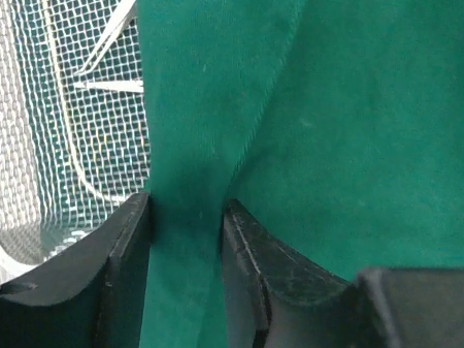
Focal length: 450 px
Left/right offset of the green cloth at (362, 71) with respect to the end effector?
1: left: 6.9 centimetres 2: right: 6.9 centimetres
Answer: 2: right: 6.9 centimetres
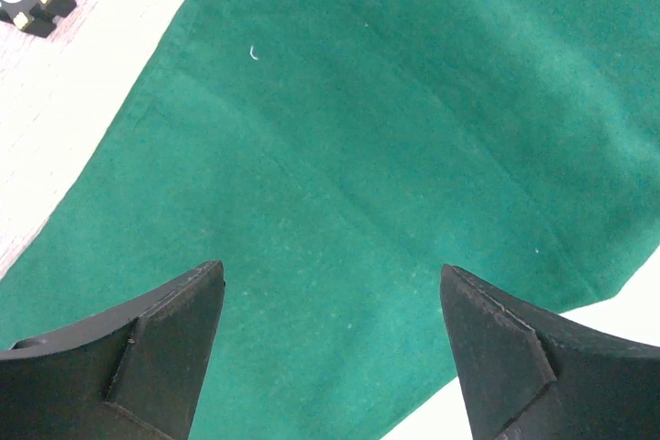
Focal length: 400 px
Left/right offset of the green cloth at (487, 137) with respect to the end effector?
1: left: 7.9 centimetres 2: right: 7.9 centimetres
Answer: 2: right: 7.9 centimetres
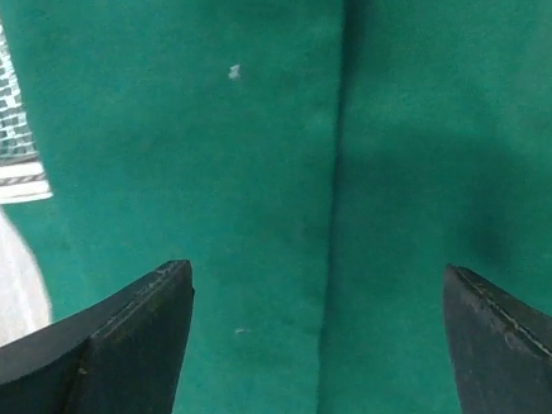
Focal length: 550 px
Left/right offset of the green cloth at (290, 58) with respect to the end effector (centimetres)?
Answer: Left: 1.0 centimetres.
